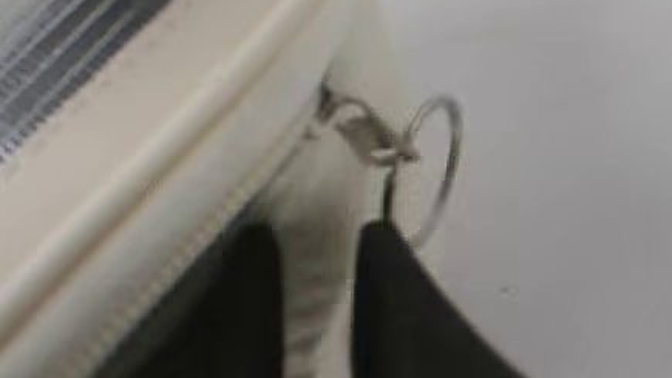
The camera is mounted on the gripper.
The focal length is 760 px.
To line the gripper up with the zip track at pixel [122, 303], it needs to move 2.3cm to the left.
